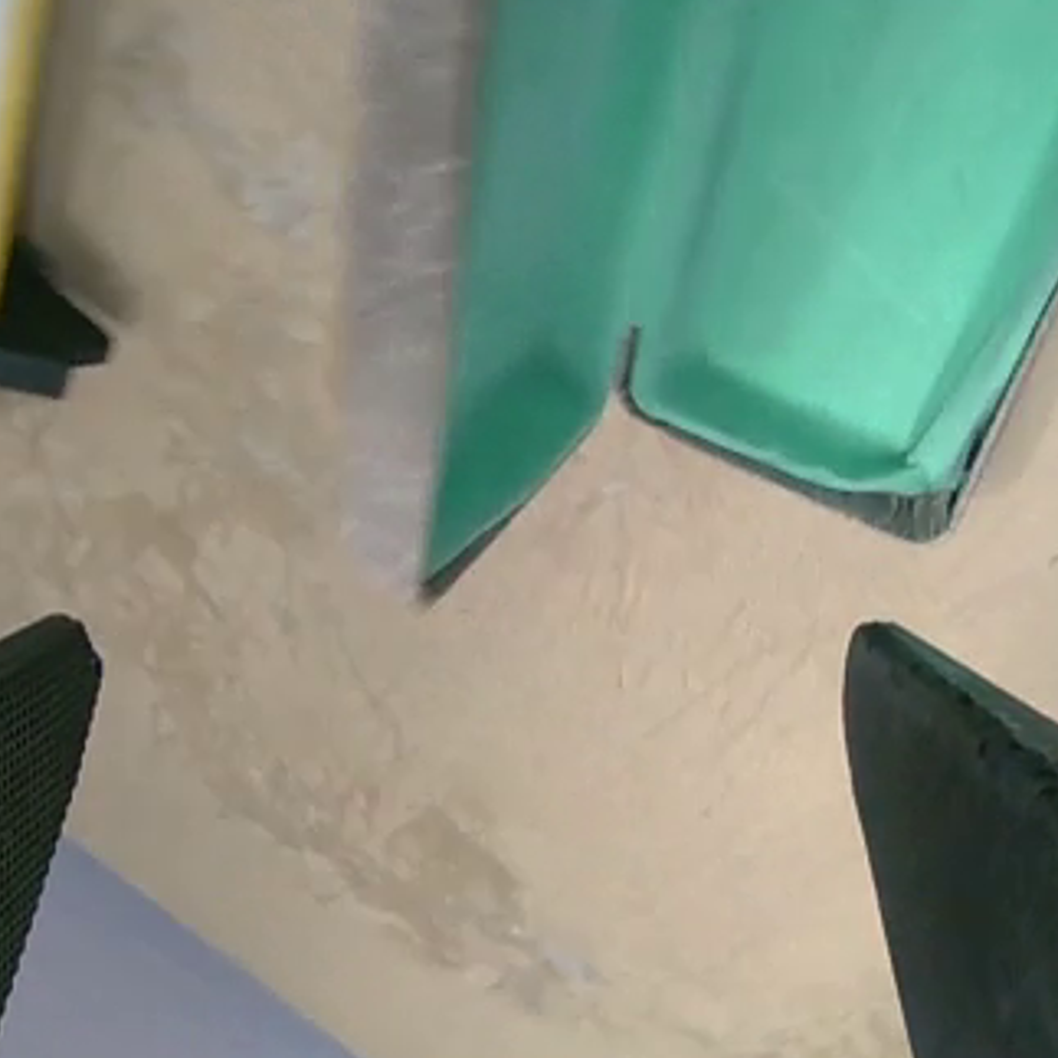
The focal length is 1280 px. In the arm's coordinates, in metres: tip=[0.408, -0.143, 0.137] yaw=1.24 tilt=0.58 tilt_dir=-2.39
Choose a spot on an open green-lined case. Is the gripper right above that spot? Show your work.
Open green-lined case: pixel (850, 70)
Going straight down, the gripper lands at: (790, 294)
Gap right in the image ≈ 0.006 m
Gap up in the image ≈ 0.041 m
Image right, in the arm's axes = (cos(yaw), sin(yaw)) = (cos(1.24), sin(1.24)) = (0.325, 0.946)
Image up, in the arm's axes = (-sin(yaw), cos(yaw)) = (-0.946, 0.325)
Move = gap right * image right + gap up * image up = 0.006 * (0.325, 0.946) + 0.041 * (-0.946, 0.325) = (-0.037, 0.019) m
Goal = tip + move = (0.408, -0.143) + (-0.037, 0.019) = (0.371, -0.124) m
Length of the move = sqrt((-0.037)^2 + 0.019^2) = 0.042 m
Lined up (within 0.02 m)? 0.042 >= 0.02, so no
